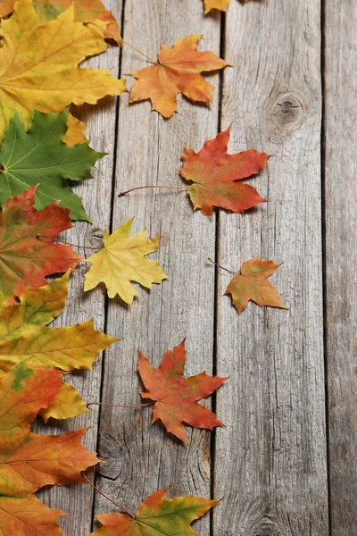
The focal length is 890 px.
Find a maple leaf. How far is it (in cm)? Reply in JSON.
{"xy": [157, 516], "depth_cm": 80.1}
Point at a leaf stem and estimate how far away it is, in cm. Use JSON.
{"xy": [125, 41], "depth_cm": 92.8}
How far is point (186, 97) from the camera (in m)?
0.93
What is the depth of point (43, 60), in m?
0.87
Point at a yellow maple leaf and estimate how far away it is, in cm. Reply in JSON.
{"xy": [177, 76], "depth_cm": 91.3}
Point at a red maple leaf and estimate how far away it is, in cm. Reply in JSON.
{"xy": [178, 392], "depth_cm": 83.5}
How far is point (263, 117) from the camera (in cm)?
92.0
